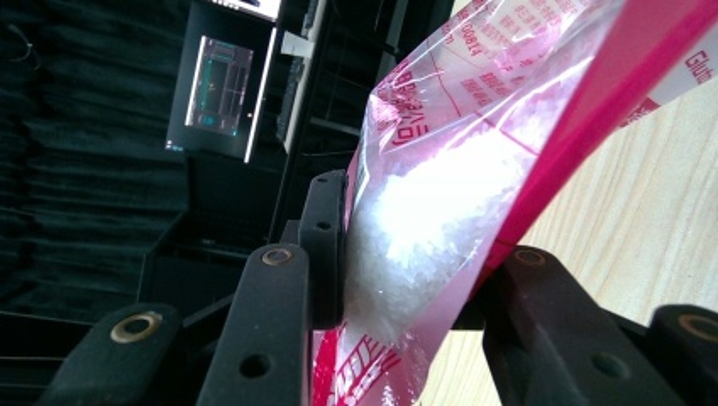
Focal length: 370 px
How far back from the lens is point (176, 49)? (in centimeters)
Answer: Roughly 203.7cm from the viewpoint.
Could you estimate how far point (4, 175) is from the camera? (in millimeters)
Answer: 2102mm or so.
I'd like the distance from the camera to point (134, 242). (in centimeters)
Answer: Its depth is about 227.6cm.
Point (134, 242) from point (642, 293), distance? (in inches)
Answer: Close to 102.3in.
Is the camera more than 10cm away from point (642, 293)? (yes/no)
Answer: Yes.
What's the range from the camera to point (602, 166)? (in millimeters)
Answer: Close to 239mm.
